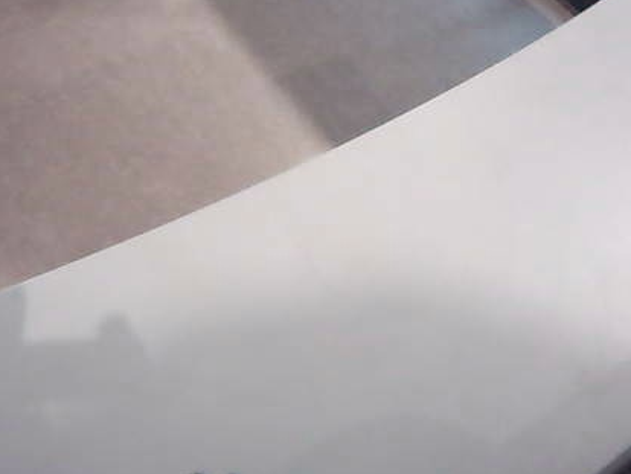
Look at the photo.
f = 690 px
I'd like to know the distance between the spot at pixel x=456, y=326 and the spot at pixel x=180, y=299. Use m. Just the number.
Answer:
0.10
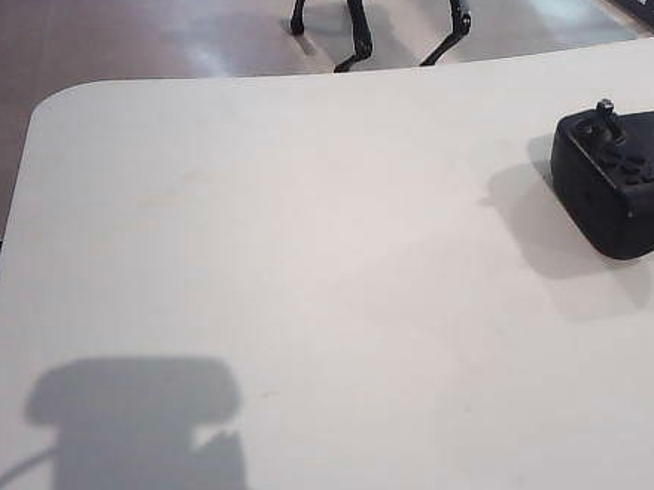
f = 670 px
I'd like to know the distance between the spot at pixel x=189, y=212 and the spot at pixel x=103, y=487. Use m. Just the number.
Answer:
0.18
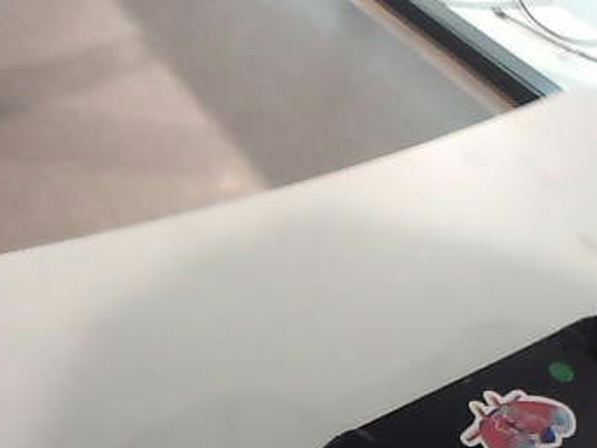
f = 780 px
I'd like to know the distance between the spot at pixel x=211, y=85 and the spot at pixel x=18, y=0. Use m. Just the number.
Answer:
0.56
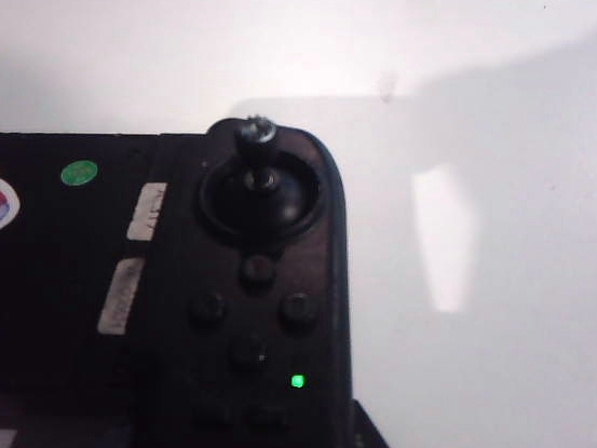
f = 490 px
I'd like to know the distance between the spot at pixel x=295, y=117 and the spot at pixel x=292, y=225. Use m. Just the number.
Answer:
0.09
